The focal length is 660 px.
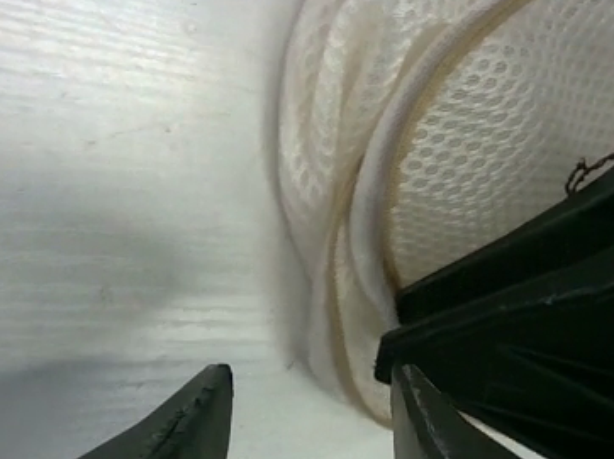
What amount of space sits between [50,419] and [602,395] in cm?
13.3

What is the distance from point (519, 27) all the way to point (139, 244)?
0.120 meters

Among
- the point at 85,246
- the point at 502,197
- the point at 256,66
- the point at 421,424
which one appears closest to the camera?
the point at 421,424

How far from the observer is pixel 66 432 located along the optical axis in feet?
0.533

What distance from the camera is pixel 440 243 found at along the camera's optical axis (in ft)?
0.659

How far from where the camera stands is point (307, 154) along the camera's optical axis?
188 mm

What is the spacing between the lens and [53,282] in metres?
0.157

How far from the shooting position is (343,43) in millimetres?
182

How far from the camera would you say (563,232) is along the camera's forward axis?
0.167 meters

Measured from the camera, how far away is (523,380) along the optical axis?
16.2 centimetres

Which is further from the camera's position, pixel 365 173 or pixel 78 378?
pixel 365 173

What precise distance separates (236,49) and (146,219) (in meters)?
0.050

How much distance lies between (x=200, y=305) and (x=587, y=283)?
0.322ft

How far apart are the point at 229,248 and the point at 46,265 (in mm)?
47

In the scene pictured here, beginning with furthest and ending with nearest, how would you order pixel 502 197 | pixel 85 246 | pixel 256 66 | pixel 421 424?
1. pixel 502 197
2. pixel 256 66
3. pixel 85 246
4. pixel 421 424

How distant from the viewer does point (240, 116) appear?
0.588ft

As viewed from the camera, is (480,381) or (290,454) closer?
(480,381)

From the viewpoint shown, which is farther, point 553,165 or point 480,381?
point 553,165

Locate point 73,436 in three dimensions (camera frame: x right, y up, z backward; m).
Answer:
(-0.057, -0.051, -0.163)

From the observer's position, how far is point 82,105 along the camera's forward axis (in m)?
0.156

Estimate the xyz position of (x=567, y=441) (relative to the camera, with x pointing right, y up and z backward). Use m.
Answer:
(0.066, -0.054, -0.159)

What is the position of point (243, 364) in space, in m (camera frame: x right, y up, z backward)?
(-0.018, -0.039, -0.189)

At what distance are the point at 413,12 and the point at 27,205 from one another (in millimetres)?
112
